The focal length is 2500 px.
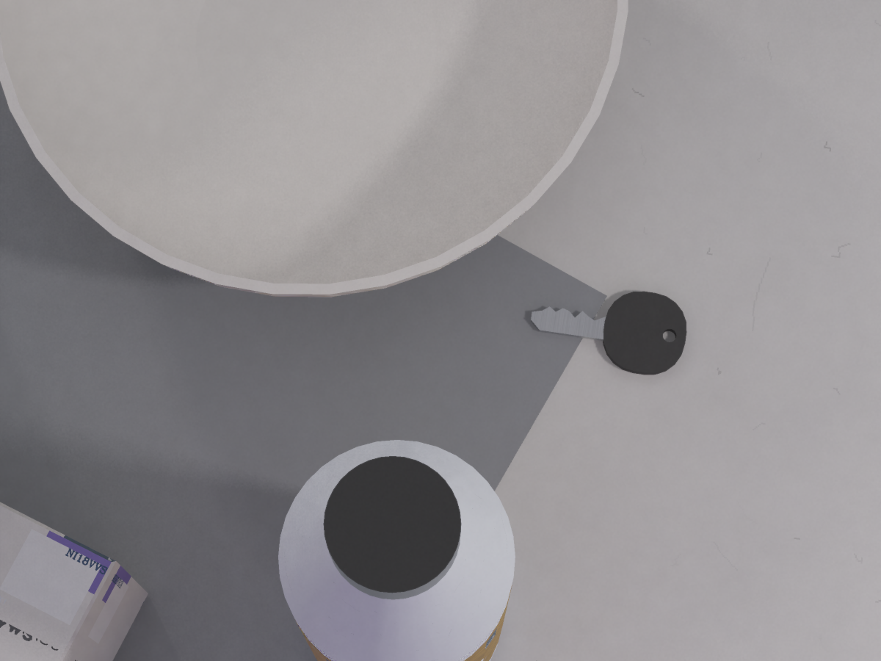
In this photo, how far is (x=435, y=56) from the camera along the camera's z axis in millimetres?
753

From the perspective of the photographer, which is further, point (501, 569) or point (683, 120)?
point (683, 120)

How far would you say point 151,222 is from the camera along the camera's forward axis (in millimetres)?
717

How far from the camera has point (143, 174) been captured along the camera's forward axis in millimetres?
732

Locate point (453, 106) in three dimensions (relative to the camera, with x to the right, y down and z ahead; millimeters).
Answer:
(4, -67, 748)

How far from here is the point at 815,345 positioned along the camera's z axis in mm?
739

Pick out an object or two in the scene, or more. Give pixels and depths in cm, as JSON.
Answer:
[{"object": "bottle", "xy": [398, 557], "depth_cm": 54.2}]

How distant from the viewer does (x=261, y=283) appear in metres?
0.686

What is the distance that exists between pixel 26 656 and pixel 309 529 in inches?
4.17

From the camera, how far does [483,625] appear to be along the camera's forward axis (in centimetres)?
59.0

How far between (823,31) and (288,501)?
0.708 ft

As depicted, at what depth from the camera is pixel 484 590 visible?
58.3 centimetres

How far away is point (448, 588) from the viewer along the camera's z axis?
568mm

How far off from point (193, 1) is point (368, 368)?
0.125 meters

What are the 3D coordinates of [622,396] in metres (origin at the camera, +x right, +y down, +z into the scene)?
(0.053, 0.019, 0.735)

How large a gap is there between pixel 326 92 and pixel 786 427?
170mm

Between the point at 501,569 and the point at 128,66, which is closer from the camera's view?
the point at 501,569

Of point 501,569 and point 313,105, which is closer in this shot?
point 501,569
